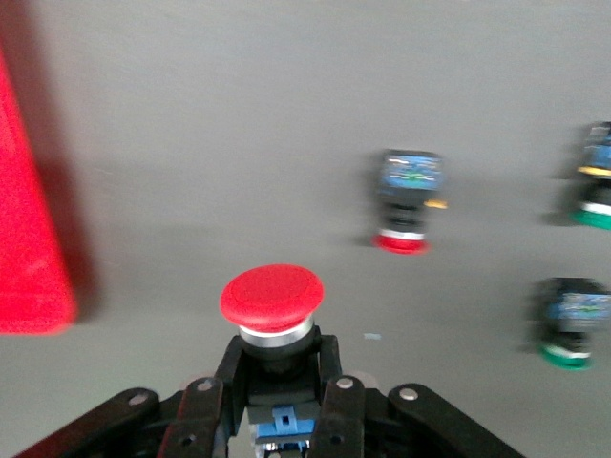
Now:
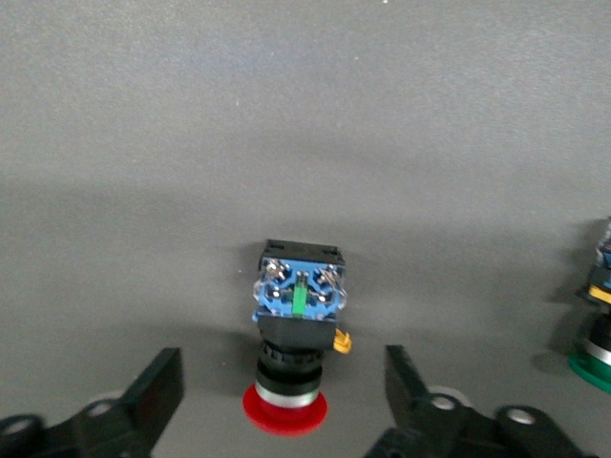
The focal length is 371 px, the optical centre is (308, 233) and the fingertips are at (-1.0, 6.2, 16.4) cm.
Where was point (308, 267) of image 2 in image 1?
[419, 160]
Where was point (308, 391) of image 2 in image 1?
[419, 231]
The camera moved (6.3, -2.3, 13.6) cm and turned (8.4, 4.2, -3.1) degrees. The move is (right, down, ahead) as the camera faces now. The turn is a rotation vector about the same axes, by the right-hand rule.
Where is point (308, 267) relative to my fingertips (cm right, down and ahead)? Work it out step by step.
In image 1: (419, 160)
Lens distortion: small
With the camera's turn undone = (419, 160) rotated by (-8.4, -4.2, 3.1) degrees = (391, 221)
Parallax in x = 391 − 308 = 83 px
Pixels from centre = 391 − 308 = 83 px
Depth = (focal length × move right − pixels from centre × move ahead) / parallax = (371 × 6.3 − 83 × 13.6) / 83 = (2337.3 − 1128.8) / 83 = 1208.5 / 83 = 14.6 cm
Right of the camera = (x − centre x) × depth / focal length = (308 − 308) × 14.6 / 371 = 0.0 cm
Down from the camera = (y − centre y) × depth / focal length = (267 − 233) × 14.6 / 371 = 1.3 cm
From the fingertips = (right, down, depth) − fingertips = (0.0, 1.3, 14.6) − (-1.0, 6.2, 16.4) = (1.0, -4.9, -1.8) cm
Between the fingers? no
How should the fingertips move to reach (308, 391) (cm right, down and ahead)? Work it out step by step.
In image 1: (419, 231)
Lens distortion: small
With the camera's turn undone = (419, 231) rotated by (-8.4, -4.2, 3.1) degrees = (389, 291)
Parallax in y = 291 − 391 = -100 px
Pixels from centre = 291 − 233 = 58 px
Depth = (focal length × move down − pixels from centre × move ahead) / parallax = (371 × (-2.3) − 58 × 13.6) / (-100) = (-853.3 − 788.8) / (-100) = -1642.1 / (-100) = 16.4 cm
Right of the camera = (x − centre x) × depth / focal length = (308 − 308) × 16.4 / 371 = 0.0 cm
Down from the camera = (y − centre y) × depth / focal length = (391 − 233) × 16.4 / 371 = 7.0 cm
From the fingertips = (right, down, depth) − fingertips = (0.0, 7.0, 16.4) − (-1.0, 6.2, 16.4) = (1.0, 0.8, 0.0) cm
Between the fingers? yes
